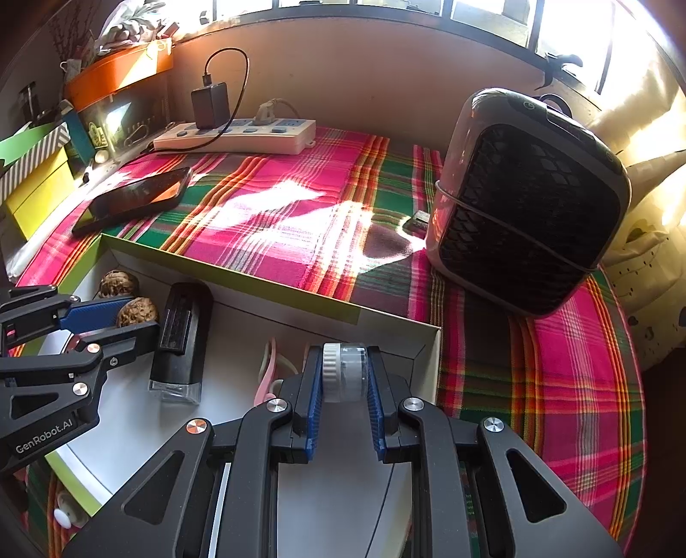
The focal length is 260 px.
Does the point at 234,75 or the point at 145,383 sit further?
the point at 234,75

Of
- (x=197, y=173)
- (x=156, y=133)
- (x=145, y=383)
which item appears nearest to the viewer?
(x=145, y=383)

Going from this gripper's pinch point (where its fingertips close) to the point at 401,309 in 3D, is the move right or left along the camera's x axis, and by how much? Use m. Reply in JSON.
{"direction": "right", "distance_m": 0.036}

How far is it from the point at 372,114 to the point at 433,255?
315 mm

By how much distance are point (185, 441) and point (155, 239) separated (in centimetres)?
19.0

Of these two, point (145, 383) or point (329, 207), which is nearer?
point (145, 383)

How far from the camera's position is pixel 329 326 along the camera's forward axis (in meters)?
0.131

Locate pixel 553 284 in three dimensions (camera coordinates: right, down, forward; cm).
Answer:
(12.8, -0.2, 12.1)

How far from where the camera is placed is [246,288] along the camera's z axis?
12.8cm

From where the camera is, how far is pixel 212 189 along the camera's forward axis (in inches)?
8.99

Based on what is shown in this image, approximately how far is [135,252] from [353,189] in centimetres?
19.5

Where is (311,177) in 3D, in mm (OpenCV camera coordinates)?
(-30, -111, 249)

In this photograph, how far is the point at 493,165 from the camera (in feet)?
0.346

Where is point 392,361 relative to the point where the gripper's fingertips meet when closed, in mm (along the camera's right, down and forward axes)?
(26, 2, 5)

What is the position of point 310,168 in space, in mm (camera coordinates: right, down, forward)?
(-33, -129, 264)

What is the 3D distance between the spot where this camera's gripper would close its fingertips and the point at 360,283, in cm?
5.7

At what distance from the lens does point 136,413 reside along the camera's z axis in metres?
0.102

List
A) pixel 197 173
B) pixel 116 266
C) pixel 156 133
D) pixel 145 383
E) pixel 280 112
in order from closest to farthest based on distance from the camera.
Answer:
pixel 145 383 → pixel 116 266 → pixel 197 173 → pixel 280 112 → pixel 156 133

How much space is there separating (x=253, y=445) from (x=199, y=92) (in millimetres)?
394

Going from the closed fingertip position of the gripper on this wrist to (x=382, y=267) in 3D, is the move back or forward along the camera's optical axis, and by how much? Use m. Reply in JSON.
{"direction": "forward", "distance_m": 0.050}

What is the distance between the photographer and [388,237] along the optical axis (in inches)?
7.83

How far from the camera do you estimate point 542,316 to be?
0.140 meters

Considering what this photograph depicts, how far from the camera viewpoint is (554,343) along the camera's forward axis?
0.149 meters

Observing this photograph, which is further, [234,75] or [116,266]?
[234,75]

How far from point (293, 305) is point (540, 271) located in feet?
0.460

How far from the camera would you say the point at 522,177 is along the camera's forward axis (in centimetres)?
10.0

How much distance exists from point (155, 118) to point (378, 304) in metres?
0.587
